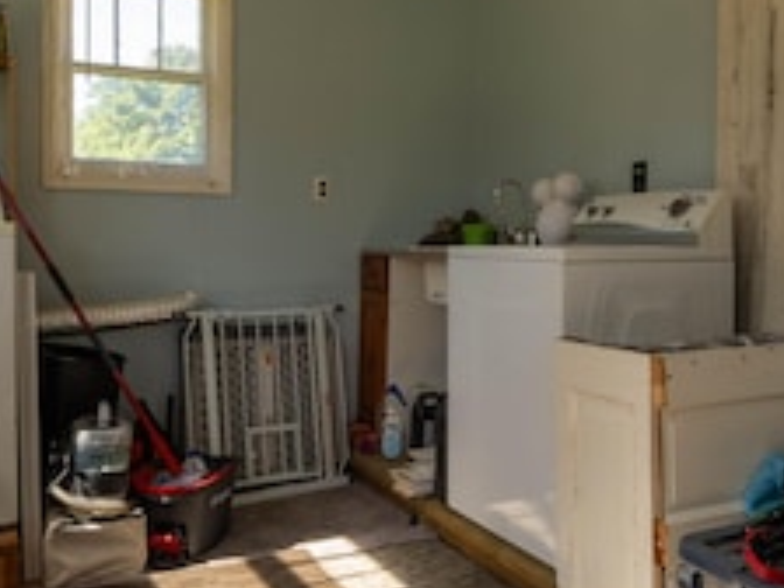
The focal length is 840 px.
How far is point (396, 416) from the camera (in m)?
3.713
